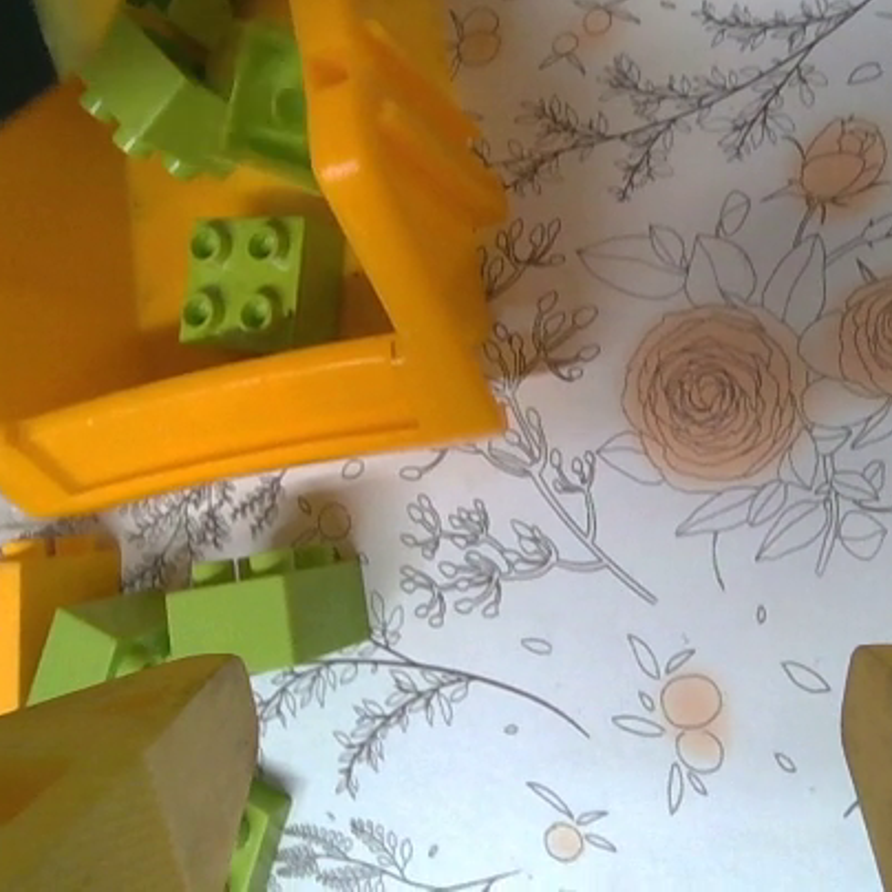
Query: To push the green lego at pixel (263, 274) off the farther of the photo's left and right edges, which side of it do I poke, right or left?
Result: left
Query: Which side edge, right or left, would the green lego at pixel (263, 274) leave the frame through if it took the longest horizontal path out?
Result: right
